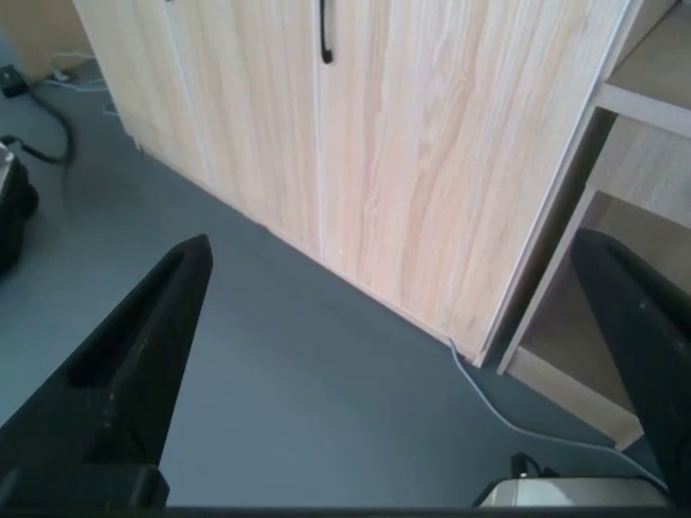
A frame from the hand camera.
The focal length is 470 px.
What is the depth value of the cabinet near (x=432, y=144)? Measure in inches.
Close to 29.5 inches.

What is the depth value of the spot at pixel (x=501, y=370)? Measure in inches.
Close to 41.3 inches.

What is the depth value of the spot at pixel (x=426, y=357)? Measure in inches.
Close to 42.5 inches.

